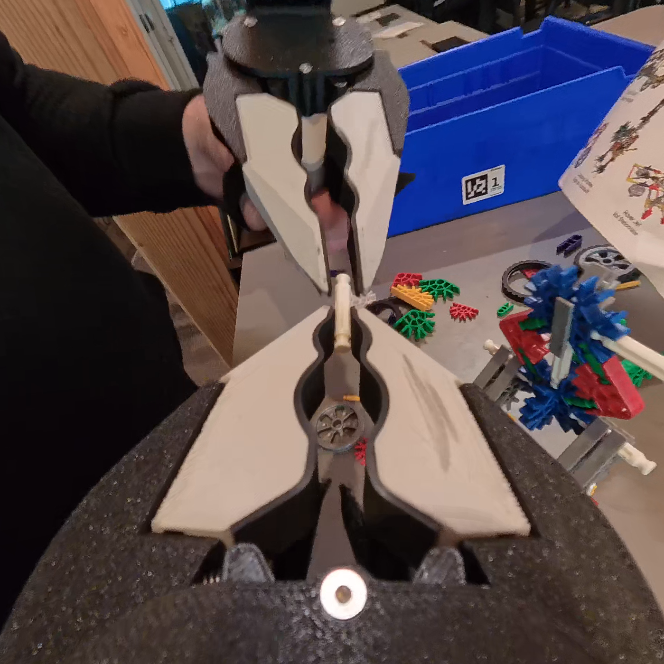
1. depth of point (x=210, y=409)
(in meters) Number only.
0.087
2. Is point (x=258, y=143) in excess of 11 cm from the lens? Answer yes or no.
Yes.
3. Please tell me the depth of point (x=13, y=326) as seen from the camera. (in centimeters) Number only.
19.2
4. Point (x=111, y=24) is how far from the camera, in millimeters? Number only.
612
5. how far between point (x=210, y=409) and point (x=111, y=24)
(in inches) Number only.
30.3
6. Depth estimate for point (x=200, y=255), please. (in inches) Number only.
32.9
